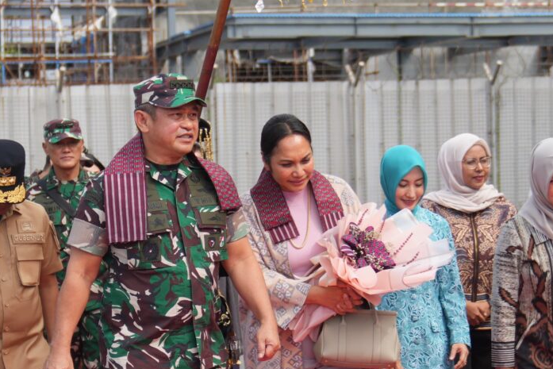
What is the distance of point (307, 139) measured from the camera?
568 cm

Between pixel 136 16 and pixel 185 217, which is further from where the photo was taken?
pixel 136 16

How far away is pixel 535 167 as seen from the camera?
21.0 ft

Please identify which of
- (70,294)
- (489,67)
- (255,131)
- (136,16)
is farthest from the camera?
(136,16)

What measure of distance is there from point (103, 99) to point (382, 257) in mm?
14731

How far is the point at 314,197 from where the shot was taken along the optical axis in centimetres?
582

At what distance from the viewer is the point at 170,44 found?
26.6 metres

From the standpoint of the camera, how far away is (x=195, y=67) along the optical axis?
2489cm

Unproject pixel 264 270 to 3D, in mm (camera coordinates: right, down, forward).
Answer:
(-51, 367, 5759)

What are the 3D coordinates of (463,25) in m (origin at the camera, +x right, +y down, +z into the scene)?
(3.34, -2.82, 24.34)

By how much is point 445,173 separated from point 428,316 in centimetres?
114

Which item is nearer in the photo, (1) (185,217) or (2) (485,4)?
(1) (185,217)

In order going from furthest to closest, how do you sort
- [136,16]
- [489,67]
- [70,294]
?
[136,16], [489,67], [70,294]

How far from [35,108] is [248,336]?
14.4m

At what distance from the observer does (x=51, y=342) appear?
5.30 meters

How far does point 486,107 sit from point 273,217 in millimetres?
16407

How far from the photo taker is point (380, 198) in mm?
19634

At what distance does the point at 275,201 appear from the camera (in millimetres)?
5789

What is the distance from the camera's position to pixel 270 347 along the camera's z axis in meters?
5.27

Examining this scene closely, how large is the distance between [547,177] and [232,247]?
1684 mm

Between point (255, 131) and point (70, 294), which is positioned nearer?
point (70, 294)

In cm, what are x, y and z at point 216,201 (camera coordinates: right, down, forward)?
(-24, 7, 542)

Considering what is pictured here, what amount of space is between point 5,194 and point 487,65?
16915 millimetres
